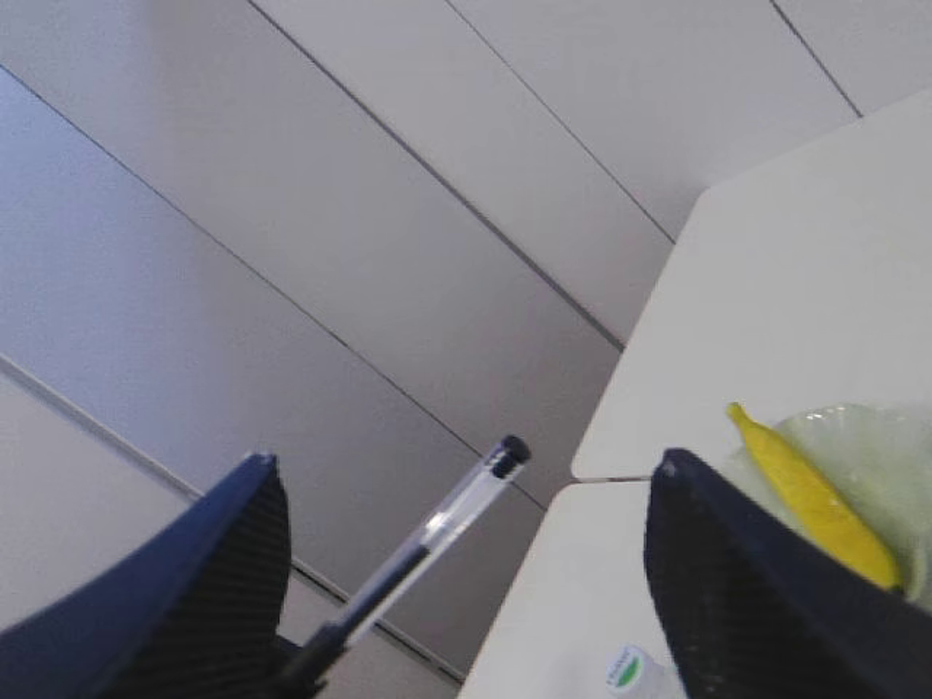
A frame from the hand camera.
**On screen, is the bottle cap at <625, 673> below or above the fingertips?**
Below.

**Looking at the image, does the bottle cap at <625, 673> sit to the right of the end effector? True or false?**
true

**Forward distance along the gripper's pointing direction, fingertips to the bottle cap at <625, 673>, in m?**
Approximately 0.212 m.

